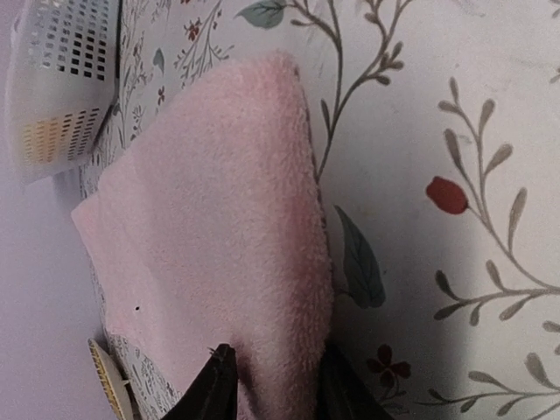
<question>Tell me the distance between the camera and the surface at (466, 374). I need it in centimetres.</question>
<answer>6.0 cm</answer>
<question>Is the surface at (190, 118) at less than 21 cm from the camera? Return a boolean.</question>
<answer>true</answer>
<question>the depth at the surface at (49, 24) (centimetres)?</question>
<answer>17.5 cm</answer>
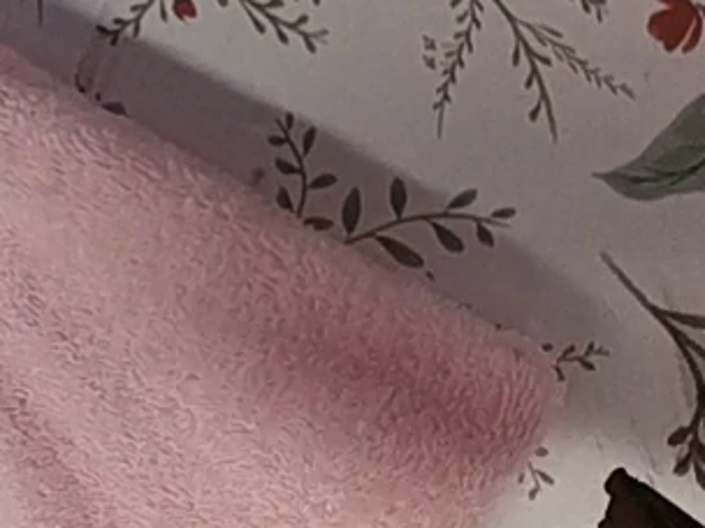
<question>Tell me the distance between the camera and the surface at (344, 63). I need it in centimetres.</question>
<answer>15.6 cm</answer>
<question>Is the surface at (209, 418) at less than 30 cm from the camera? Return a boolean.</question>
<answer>true</answer>
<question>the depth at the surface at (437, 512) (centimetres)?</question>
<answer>14.4 cm</answer>
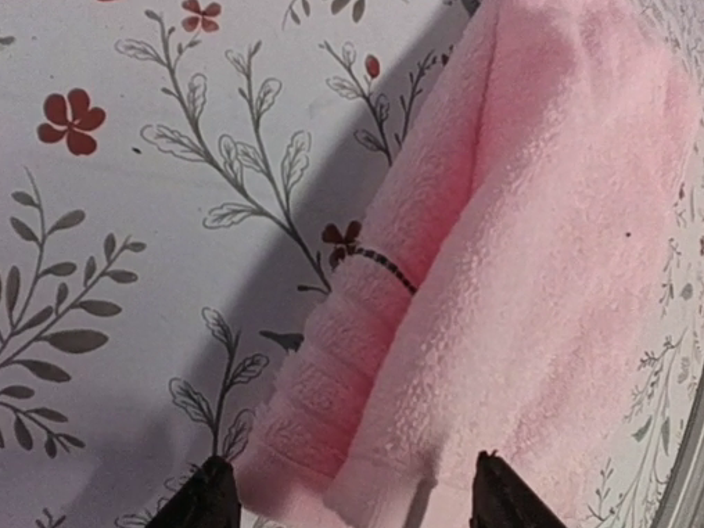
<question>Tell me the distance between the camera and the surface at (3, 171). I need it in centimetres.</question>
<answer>8.6 cm</answer>
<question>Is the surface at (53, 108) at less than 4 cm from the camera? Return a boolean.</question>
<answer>false</answer>
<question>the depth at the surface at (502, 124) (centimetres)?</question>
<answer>13.5 cm</answer>
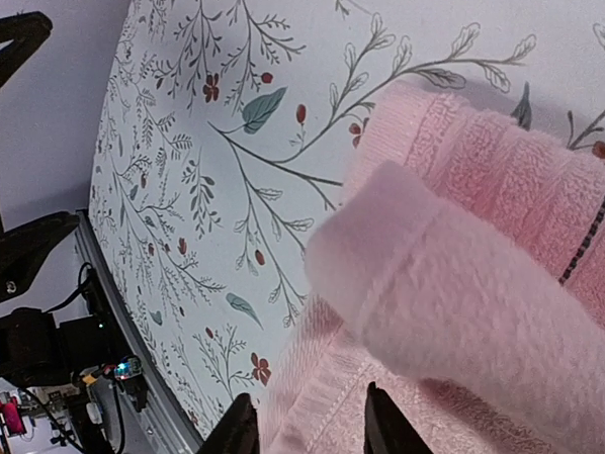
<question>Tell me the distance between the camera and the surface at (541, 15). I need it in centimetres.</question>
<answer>7.4 cm</answer>
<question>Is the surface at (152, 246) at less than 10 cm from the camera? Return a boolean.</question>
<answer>false</answer>
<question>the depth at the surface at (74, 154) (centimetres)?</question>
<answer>41.3 cm</answer>
